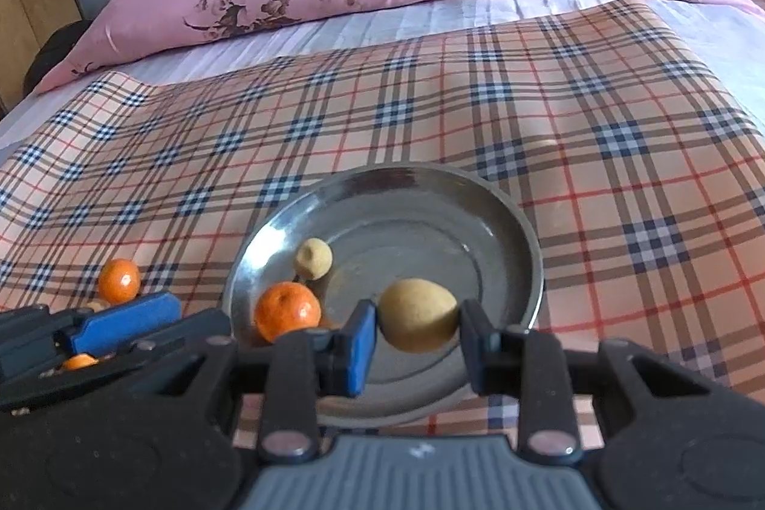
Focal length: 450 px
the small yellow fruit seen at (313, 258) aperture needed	0.03 m
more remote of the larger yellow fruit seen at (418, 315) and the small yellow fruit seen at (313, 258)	The small yellow fruit
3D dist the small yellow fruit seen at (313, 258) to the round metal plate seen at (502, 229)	0.13 m
